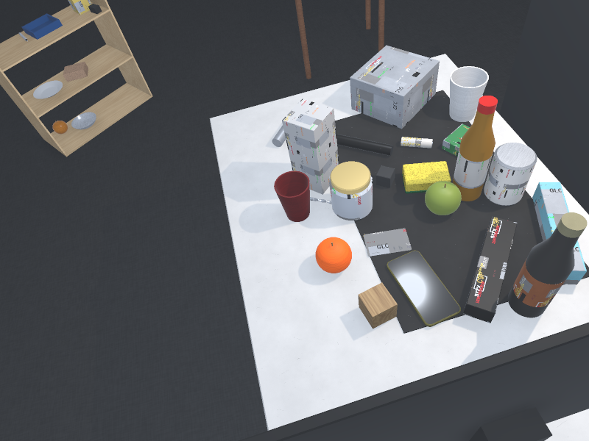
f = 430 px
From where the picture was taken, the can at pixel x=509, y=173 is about 809 millimetres away.
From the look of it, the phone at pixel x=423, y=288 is 787 millimetres from the camera.
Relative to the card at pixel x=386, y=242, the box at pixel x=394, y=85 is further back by 147 millimetres.
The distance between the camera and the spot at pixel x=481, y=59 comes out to 2165 millimetres.
